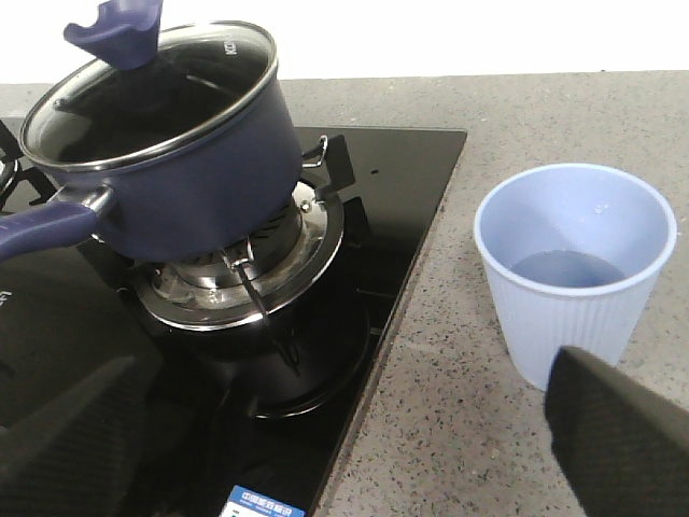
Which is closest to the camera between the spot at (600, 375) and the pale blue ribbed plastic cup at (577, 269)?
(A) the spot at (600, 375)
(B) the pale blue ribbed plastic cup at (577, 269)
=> (A)
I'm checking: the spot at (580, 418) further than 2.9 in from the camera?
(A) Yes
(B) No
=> (A)
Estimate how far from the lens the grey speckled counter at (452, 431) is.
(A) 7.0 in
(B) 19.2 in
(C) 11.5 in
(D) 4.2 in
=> (C)
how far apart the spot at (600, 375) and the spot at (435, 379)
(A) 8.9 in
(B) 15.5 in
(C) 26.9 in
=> (A)
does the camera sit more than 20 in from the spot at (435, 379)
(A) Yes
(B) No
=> (B)
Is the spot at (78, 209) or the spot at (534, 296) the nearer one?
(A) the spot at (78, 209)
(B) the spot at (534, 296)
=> (B)
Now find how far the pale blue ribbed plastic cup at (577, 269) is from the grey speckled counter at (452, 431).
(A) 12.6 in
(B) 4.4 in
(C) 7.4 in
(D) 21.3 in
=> (B)
